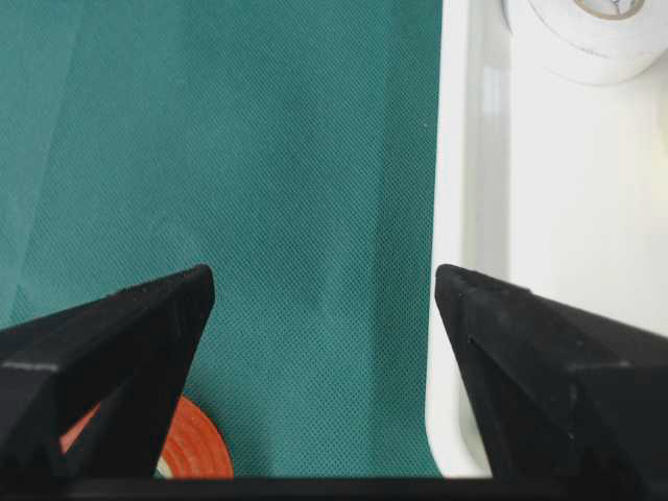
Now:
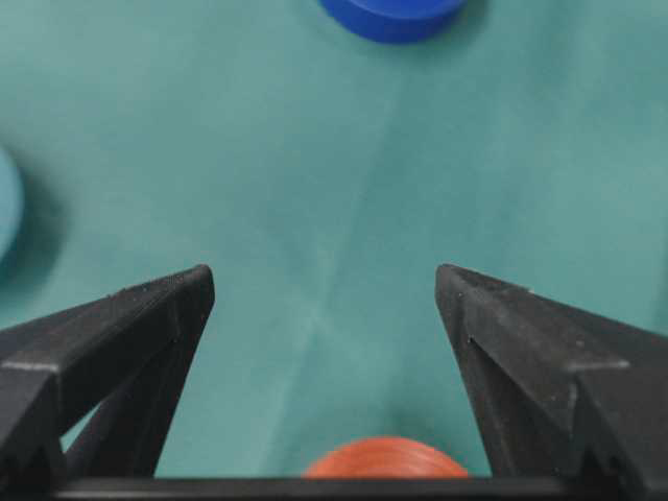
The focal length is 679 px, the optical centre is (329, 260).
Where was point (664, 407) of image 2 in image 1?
on the gripper
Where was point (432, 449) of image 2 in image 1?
hidden
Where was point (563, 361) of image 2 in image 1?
on the gripper
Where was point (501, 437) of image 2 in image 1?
on the gripper
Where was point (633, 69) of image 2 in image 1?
out of view
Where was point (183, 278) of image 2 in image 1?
on the gripper
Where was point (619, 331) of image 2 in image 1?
on the gripper
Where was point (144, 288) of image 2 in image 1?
on the gripper
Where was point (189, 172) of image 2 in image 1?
out of view
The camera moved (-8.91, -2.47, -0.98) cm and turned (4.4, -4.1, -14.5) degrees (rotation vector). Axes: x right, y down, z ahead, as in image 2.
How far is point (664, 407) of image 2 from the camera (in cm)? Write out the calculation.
Same point in image 1: it moves with the camera, so can't triangulate
Depth by eye ≈ 7.8 cm
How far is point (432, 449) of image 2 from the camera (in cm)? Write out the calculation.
Same point in image 1: hidden, so can't triangulate
Depth by eye ≈ 24.5 cm
